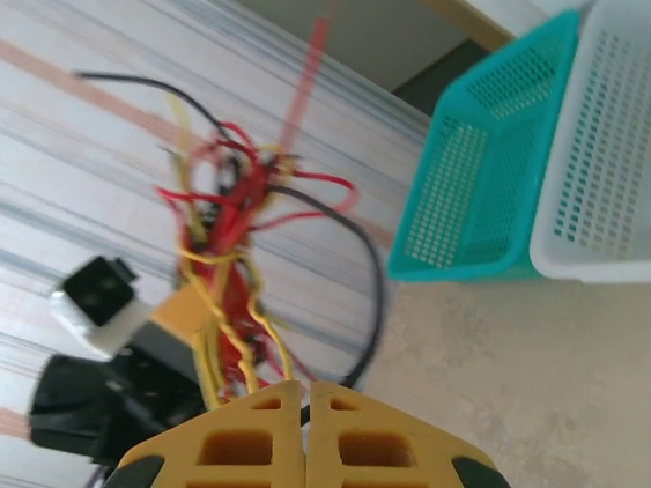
Could you estimate how far point <24, 116> is from the camera? In m, please. Round it. Reply in plain English.
The depth at point <24, 116> is 0.70 metres.
Point <326, 79> vs point <554, 338>, which is nearer the lens? Reply in plain English.
From the camera's viewpoint, the closer of point <326, 79> and point <554, 338> is point <554, 338>.
How far from the camera would you say point <23, 254> is? In m, please. Round it. Reply in plain English.
Point <23, 254> lies at roughly 0.69 metres from the camera.
What's the range from the camera to point <239, 353>? In m, please. Round it. Reply in plain English.
Point <239, 353> sits 0.28 metres from the camera.
How much distance lies between point <265, 428> and point <648, 103>, point to point? In m, please. Round it. Reply in plain English.
A straight line from point <265, 428> to point <648, 103> would be 0.58 metres long.
Let me know the depth of point <265, 428>. In m, please. Round it. Reply in plain English.
Seen from the camera, point <265, 428> lies at a depth of 0.07 metres.
